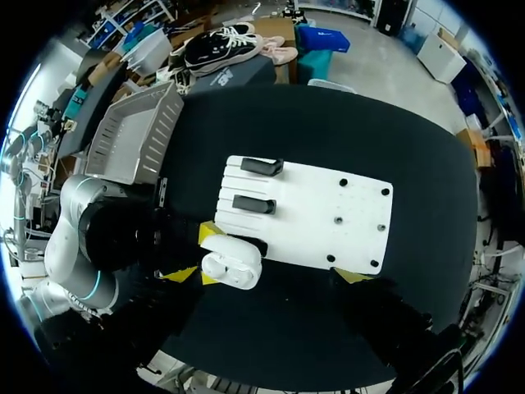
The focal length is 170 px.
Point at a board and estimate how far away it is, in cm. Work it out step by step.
Location: (328, 197)
Edge pixels: (295, 263), (311, 166)
Size in the image = √((311 − 295)² + (263 − 166)²) = 98 px
Actual size ≈ 15.9 cm
Depth = focal length × actual size / size in the image = 170 × 15.9 / 98 = 27.6 cm
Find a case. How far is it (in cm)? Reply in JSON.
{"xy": [231, 263], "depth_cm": 12.9}
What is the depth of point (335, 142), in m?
0.28
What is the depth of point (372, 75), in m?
1.02
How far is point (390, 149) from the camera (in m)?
0.26
